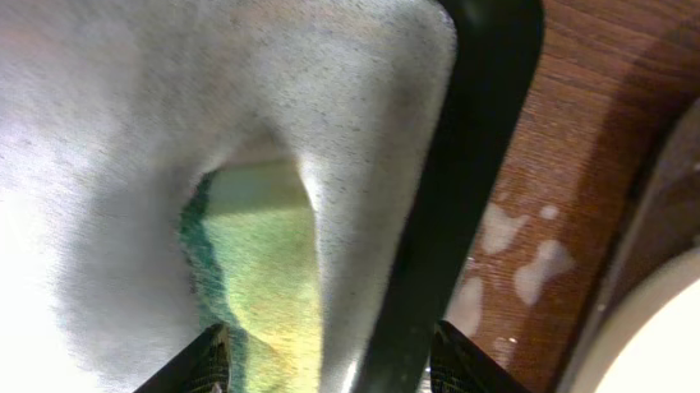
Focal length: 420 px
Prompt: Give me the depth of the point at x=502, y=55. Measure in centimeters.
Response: 11.9cm.

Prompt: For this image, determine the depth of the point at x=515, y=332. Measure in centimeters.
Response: 18.1cm.

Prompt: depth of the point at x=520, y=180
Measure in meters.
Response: 0.164m.

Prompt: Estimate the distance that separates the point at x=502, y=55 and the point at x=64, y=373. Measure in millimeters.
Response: 187mm.

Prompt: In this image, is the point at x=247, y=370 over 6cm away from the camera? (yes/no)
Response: Yes.

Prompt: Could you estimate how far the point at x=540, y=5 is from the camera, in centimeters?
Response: 10.3cm.

